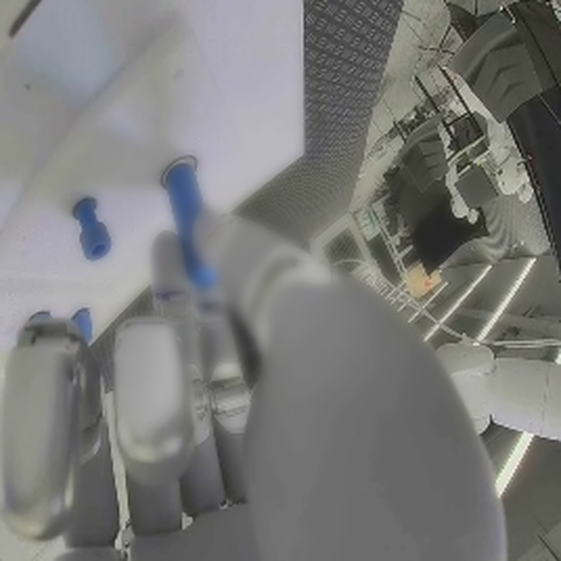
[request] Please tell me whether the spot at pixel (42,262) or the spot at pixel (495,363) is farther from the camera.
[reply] the spot at pixel (495,363)
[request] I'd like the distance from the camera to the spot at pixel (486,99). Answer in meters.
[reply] 1.179 m
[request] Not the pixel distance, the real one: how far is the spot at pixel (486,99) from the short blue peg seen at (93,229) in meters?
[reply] 1.766 m
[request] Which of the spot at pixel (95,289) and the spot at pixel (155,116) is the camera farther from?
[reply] the spot at pixel (95,289)
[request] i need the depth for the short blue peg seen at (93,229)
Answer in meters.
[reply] 0.106 m
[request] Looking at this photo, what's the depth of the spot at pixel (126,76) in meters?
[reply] 0.079 m
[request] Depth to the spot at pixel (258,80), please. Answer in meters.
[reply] 0.123 m
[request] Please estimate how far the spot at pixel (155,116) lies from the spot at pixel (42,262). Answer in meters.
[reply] 0.082 m
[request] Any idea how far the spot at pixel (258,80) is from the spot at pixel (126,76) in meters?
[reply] 0.063 m
